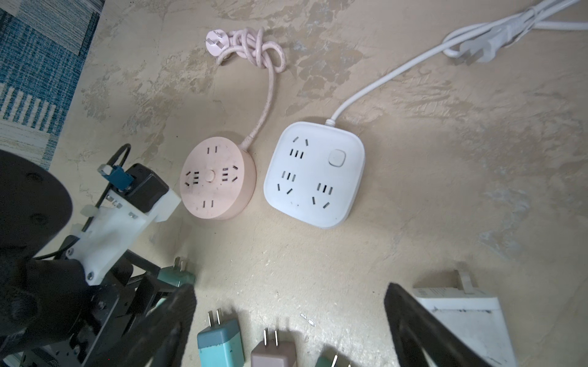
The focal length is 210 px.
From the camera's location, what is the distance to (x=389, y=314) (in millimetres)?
93

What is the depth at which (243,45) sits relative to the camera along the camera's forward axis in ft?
0.900

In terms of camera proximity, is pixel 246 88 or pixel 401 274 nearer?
pixel 401 274

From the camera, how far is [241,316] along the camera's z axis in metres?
0.244

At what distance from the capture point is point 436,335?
6.5cm

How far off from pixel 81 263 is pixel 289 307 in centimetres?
19.2

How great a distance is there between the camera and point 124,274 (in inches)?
7.37

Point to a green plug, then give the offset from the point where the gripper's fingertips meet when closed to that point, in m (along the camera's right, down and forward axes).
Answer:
(176, 274), offset (-0.144, 0.061, 0.168)

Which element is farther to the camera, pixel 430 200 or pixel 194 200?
pixel 194 200

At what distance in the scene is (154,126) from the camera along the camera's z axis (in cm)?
36.5

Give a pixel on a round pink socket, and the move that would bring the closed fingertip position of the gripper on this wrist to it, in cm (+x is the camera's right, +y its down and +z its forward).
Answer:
(217, 177), offset (-8.9, -5.4, 16.3)

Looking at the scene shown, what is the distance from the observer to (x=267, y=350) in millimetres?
208

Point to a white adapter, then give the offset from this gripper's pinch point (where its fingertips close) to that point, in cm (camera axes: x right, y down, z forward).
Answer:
(461, 305), offset (12.9, 3.7, 6.1)

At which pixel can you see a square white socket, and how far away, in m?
[313, 174], 0.215 m

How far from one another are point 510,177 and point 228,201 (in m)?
0.277

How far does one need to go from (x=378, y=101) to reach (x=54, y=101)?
29.68 inches

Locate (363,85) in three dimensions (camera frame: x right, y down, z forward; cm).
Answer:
(8.7, -10.7, 24.7)

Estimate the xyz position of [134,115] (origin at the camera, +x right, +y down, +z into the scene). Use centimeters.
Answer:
(-29.5, -11.6, 39.1)

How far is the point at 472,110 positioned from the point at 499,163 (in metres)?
0.054

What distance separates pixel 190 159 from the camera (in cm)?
27.9

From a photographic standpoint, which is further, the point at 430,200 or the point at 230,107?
the point at 230,107
